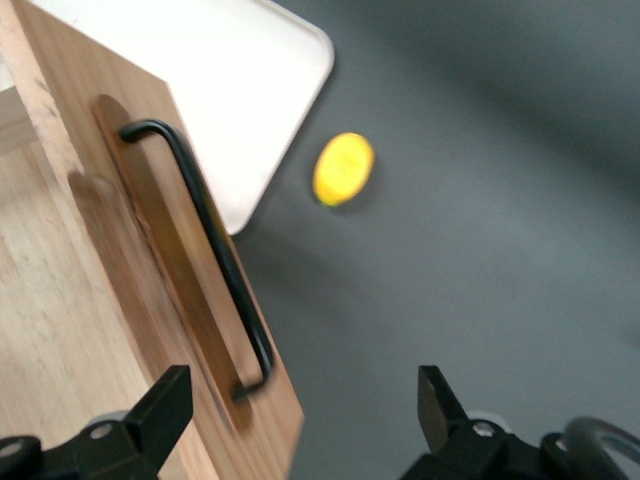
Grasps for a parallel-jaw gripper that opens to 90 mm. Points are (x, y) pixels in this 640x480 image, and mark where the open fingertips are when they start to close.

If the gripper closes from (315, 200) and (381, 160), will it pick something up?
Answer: Yes

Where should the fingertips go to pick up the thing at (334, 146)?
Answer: [[315, 158], [373, 183]]

